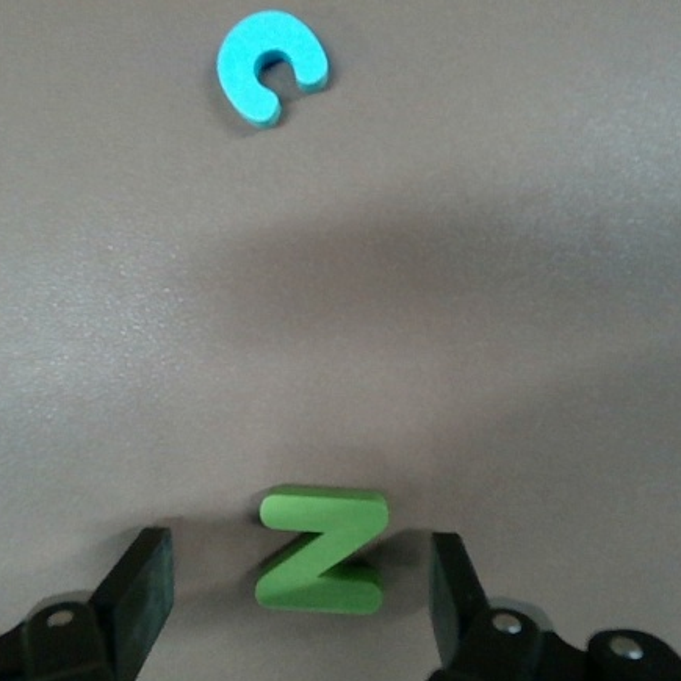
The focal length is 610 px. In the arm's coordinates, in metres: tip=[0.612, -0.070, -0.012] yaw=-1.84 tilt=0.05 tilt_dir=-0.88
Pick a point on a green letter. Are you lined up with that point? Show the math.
Green letter: pixel (307, 580)
Going straight down, the gripper lands at: (300, 574)
Error right in the picture ≈ 0.003 m
Error up in the picture ≈ 0.004 m
Picture right, in the arm's axes = (cos(yaw), sin(yaw)) = (cos(-1.84), sin(-1.84)) = (-0.266, -0.964)
Picture up, in the arm's axes = (-sin(yaw), cos(yaw)) = (0.964, -0.266)
Move = error right × picture right + error up × picture up = 0.003 × (-0.266, -0.964) + 0.004 × (0.964, -0.266) = (0.003, -0.004) m
Goal = tip + move = (0.612, -0.070) + (0.003, -0.004) = (0.615, -0.074) m
Distance to move = √(0.003² + (-0.004)²) = 0.005 m
Lined up (within 0.02 m)? 0.005 < 0.02, so yes
